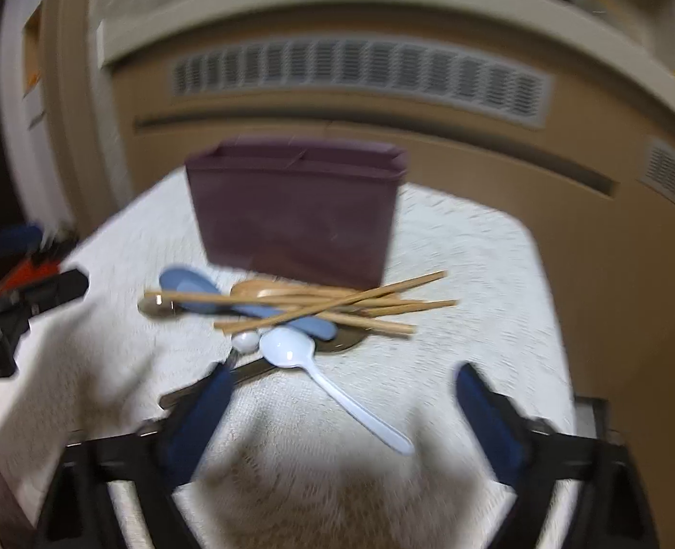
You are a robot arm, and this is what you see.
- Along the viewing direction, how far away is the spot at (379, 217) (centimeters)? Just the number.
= 21.0
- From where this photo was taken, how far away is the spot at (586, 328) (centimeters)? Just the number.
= 43.0
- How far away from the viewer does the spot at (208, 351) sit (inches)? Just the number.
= 8.1
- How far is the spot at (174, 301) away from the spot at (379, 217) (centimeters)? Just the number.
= 17.7
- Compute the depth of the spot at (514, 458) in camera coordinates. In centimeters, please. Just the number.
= 5.9
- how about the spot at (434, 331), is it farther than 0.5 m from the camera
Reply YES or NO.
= NO
